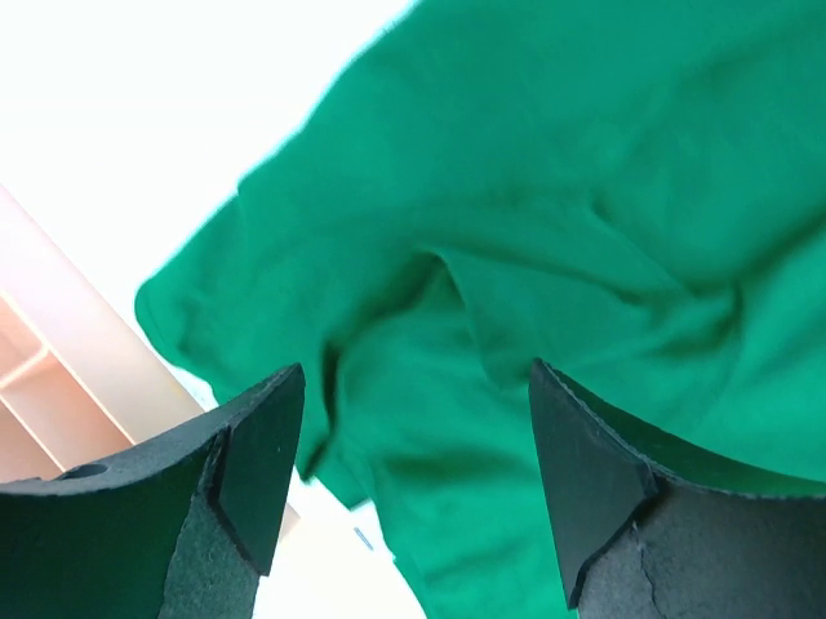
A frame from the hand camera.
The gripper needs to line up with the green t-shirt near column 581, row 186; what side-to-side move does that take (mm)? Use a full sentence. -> For the fingers to line up with the green t-shirt, the hand should shift 52 mm to the right.
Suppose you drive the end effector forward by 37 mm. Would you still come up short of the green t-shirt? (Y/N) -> Y
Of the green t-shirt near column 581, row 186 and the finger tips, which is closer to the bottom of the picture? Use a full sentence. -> The finger tips are nearer the bottom of the picture than the green t-shirt near column 581, row 186.
